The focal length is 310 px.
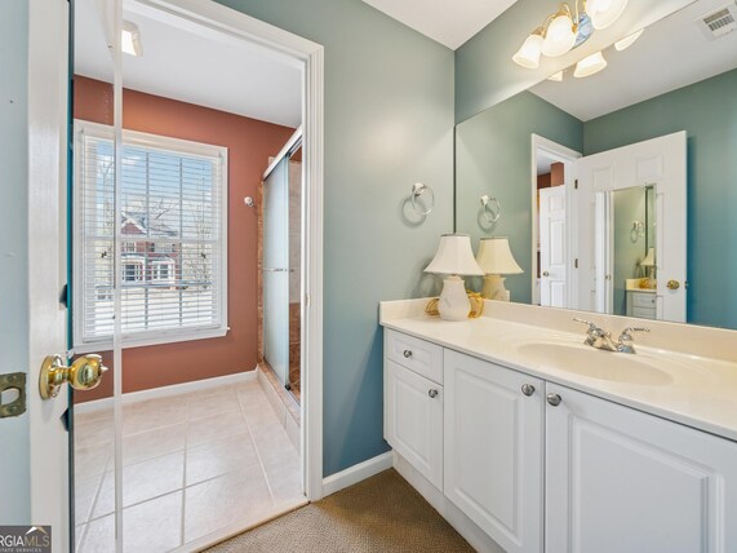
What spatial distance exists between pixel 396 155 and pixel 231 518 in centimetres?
193

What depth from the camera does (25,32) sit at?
45 cm

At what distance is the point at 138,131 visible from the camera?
2.56 meters

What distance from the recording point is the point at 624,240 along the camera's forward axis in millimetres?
1236

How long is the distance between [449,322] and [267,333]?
189cm

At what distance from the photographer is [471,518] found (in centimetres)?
116

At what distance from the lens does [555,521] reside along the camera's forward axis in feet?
2.89

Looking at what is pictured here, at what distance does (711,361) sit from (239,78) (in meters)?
3.02

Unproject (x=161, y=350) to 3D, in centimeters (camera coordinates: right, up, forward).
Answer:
(-172, -62, 270)

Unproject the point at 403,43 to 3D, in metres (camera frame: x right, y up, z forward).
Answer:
(0.20, 1.29, 1.73)

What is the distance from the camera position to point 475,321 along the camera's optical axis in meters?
1.71

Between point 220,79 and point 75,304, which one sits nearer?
point 75,304

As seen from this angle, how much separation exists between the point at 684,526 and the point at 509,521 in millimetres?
506

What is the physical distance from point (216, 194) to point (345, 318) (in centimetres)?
202

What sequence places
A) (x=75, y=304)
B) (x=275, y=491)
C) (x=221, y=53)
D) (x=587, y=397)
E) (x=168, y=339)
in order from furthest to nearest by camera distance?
(x=168, y=339) > (x=221, y=53) > (x=275, y=491) > (x=75, y=304) > (x=587, y=397)

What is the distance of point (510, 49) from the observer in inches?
62.8

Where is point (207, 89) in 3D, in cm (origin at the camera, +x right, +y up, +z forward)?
(-125, 146, 250)

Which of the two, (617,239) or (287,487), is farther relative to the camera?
(287,487)

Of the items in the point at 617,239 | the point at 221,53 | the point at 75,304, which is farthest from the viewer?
the point at 221,53

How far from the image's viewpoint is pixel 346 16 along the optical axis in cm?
156

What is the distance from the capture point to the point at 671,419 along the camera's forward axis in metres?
0.65

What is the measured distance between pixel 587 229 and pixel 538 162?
44 cm

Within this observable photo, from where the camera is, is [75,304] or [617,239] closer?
[75,304]
